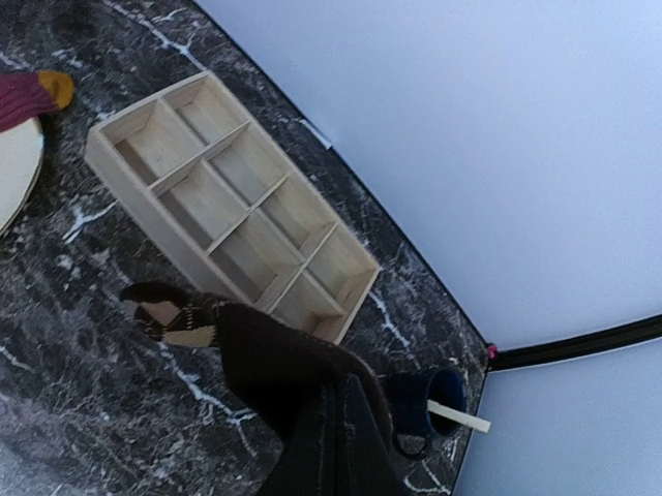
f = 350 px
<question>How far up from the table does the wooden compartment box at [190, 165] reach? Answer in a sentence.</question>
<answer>The wooden compartment box at [190, 165] rises 0.05 m from the table.</answer>
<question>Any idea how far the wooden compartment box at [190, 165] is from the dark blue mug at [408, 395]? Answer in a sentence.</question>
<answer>A straight line from the wooden compartment box at [190, 165] to the dark blue mug at [408, 395] would be 0.34 m long.</answer>
